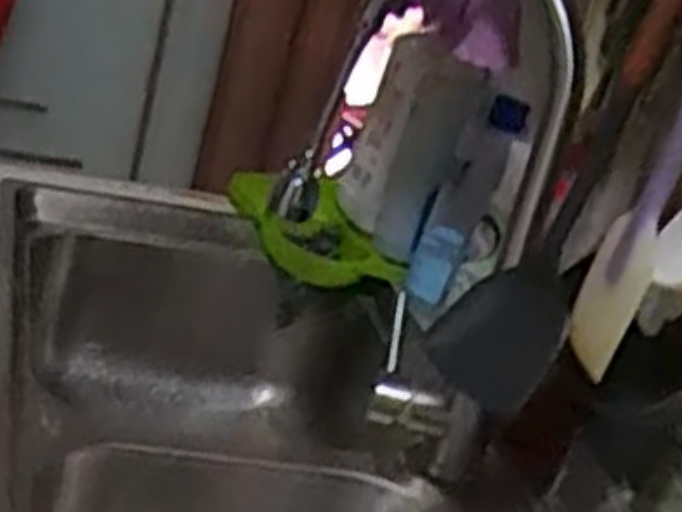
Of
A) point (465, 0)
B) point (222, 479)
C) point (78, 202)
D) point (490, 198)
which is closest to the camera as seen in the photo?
point (222, 479)

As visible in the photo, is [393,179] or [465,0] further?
[393,179]

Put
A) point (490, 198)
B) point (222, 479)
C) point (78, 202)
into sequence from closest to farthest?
point (222, 479) → point (490, 198) → point (78, 202)

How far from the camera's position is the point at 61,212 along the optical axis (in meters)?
1.20

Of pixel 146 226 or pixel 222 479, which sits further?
pixel 146 226

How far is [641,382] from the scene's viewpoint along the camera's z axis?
793mm

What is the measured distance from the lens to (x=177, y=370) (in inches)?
49.46

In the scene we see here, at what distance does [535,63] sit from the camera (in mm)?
885

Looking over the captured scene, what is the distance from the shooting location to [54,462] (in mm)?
830

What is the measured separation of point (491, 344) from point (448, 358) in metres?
0.03

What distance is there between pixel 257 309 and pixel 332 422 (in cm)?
14.0

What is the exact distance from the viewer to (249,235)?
123.3 cm

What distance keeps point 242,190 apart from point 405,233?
204mm

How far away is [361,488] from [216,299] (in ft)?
1.30

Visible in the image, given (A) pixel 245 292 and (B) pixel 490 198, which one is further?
(A) pixel 245 292

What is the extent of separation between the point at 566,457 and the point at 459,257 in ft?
1.01

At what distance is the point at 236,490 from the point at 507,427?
0.20 m

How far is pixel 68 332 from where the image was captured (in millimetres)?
1229

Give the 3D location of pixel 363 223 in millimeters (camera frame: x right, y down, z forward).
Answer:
(22, -35, 1274)

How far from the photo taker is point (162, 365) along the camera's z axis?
1253 millimetres

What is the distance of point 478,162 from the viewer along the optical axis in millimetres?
1117

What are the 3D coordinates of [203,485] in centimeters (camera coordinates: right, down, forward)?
(-10.1, 16.9, 87.5)

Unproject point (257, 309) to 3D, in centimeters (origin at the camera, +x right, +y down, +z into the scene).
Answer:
(-8.7, 5.6, 123.5)
